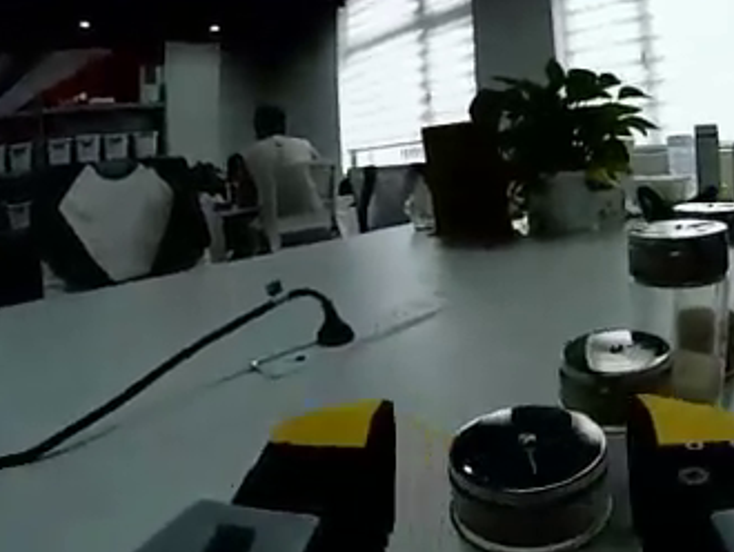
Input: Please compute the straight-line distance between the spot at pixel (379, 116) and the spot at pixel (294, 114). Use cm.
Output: 145
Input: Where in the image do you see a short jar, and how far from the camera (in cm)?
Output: (615, 377), 14 centimetres
